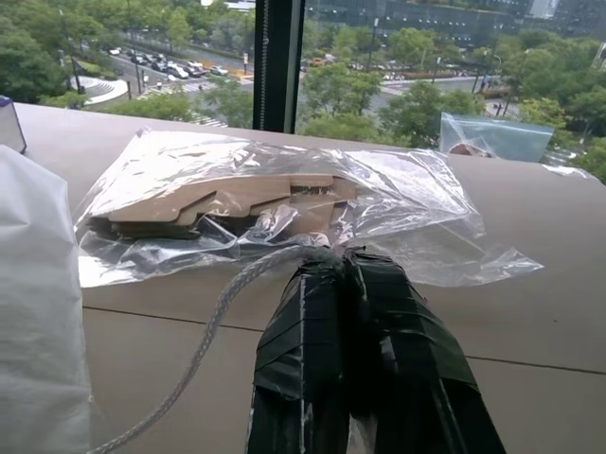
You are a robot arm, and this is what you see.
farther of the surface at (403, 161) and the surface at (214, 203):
The surface at (403, 161)
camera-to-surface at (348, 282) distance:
8.0 cm
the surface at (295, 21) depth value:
76.8 cm
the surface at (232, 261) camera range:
28.3 cm
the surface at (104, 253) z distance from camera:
28.7 cm
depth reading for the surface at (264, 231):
28.7 cm
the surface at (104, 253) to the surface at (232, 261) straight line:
10.0 cm
